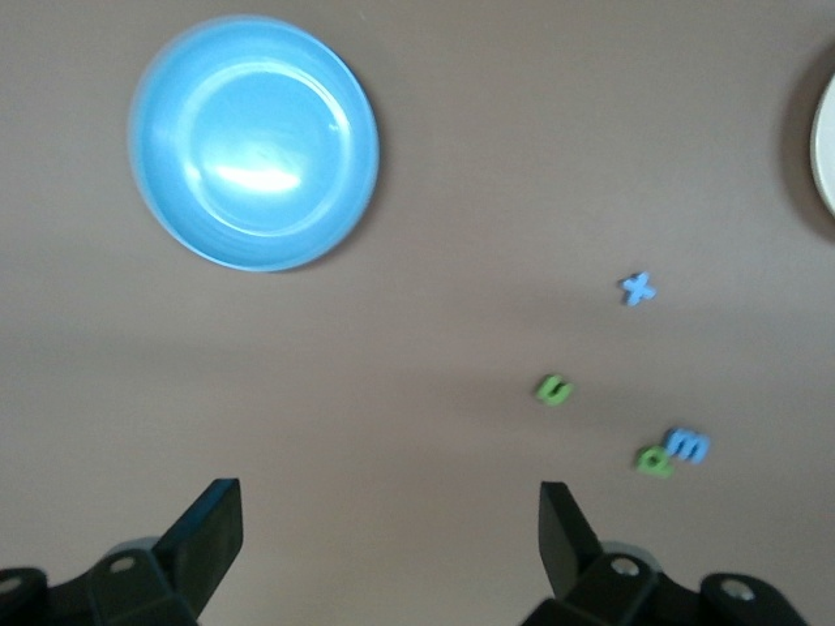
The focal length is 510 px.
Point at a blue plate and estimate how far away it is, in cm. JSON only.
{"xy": [253, 140], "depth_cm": 42.8}
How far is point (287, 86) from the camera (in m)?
0.419
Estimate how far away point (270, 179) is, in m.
0.434
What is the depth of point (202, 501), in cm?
13.4
